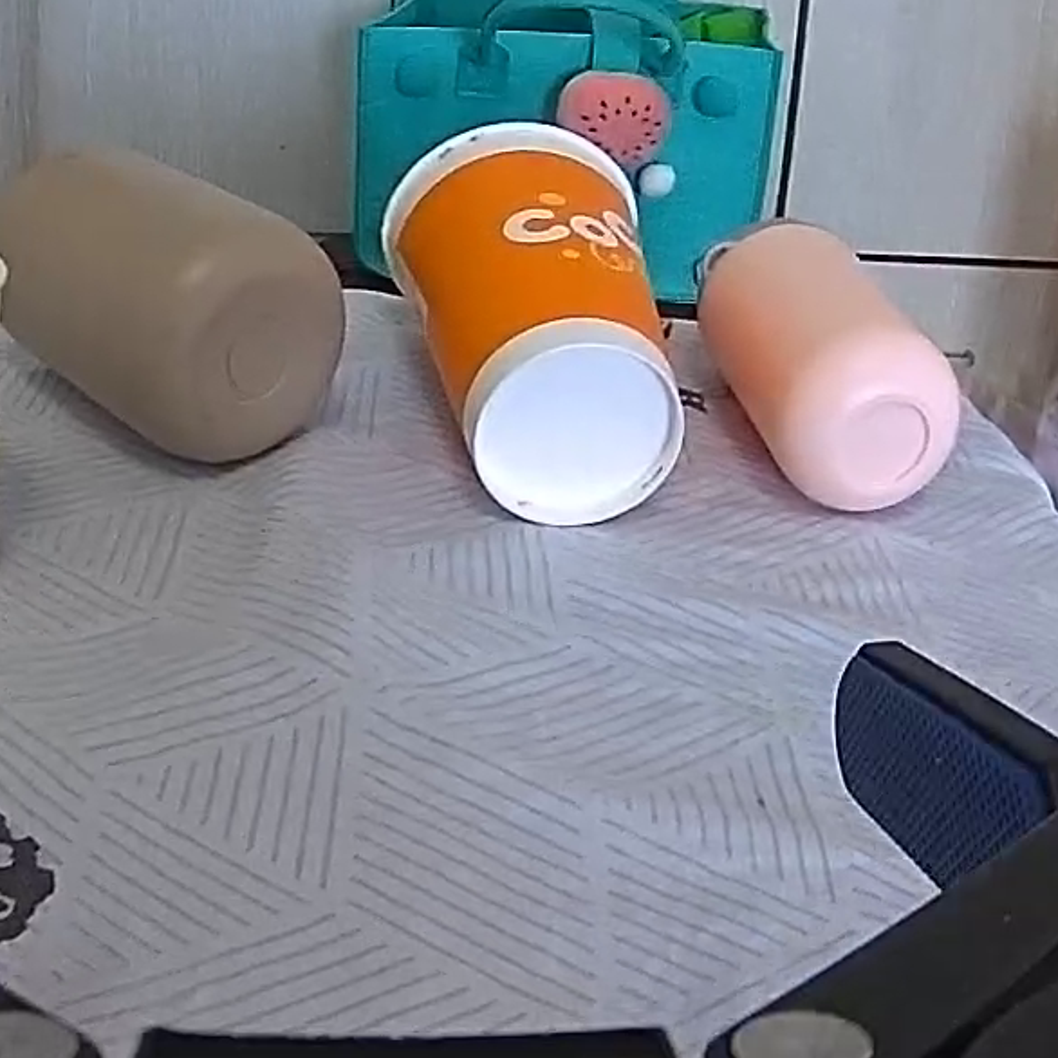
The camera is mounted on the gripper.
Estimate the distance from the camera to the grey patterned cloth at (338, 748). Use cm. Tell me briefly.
27.7 centimeters, roughly.
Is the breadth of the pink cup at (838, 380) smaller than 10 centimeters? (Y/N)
Y.
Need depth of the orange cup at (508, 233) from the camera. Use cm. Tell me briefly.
39.9 centimeters or so.
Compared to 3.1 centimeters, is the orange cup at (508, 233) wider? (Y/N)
Y.
